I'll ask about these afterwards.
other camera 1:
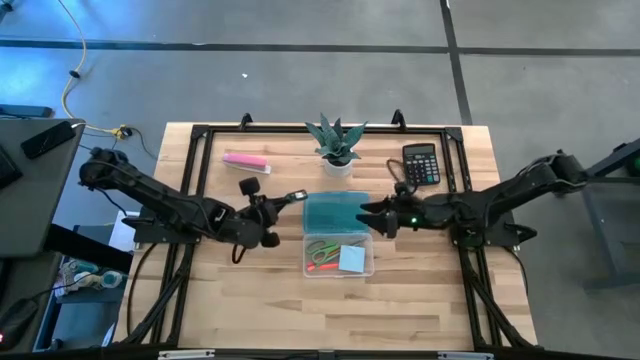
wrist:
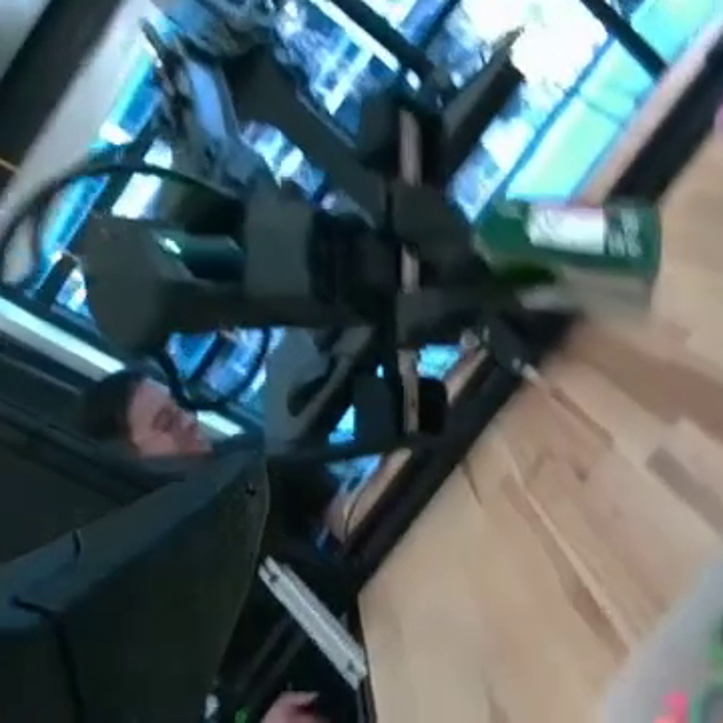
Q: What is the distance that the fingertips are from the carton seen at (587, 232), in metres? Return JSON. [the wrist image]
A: {"answer_m": 0.201}
